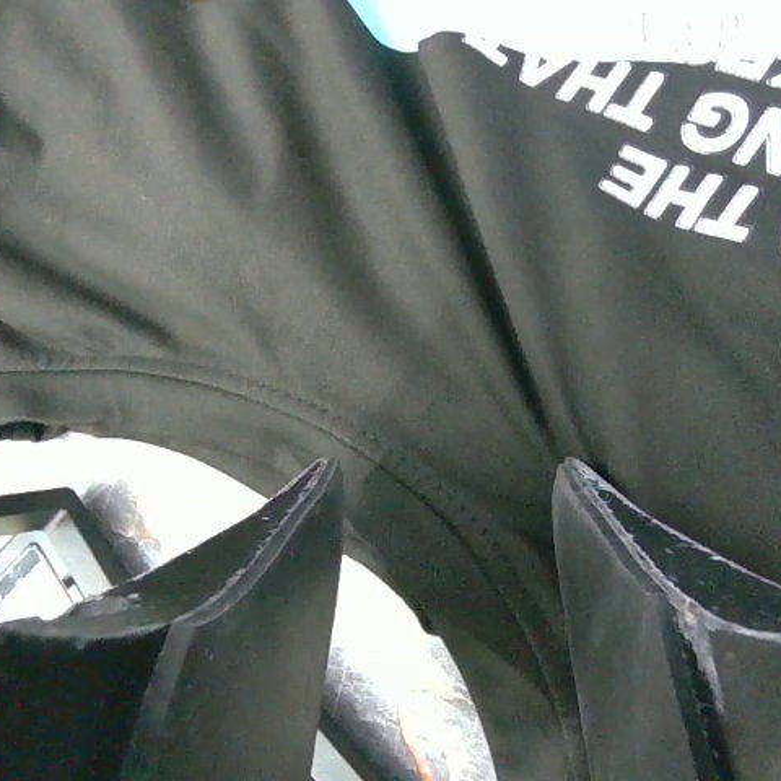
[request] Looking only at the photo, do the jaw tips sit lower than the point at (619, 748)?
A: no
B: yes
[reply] A
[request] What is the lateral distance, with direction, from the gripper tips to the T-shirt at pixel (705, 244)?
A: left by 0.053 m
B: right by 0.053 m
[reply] B
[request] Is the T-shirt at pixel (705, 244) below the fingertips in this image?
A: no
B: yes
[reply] A
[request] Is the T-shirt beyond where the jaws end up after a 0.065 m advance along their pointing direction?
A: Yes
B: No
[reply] B
